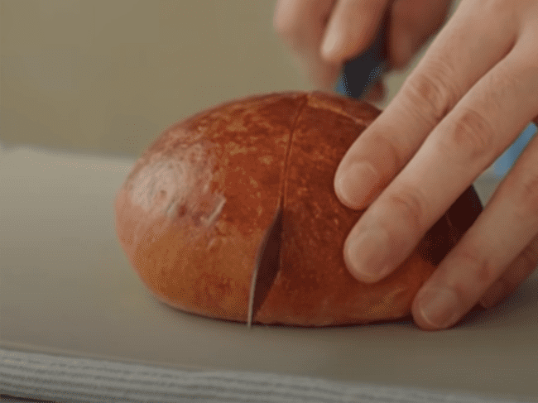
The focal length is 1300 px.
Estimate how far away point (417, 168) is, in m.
0.453
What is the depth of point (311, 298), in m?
0.439
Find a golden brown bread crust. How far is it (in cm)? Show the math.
Pixel: (239, 199)
Edge pixels: (122, 187), (448, 249)
Apparent span = sqrt((448 - 122)^2 + (249 - 187)^2) = 332 px
Actual span ≈ 11.5 cm
Distance = focal length * actual span / apparent span = 1300 * 11.5 / 332 = 45.0 cm
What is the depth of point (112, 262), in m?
0.521
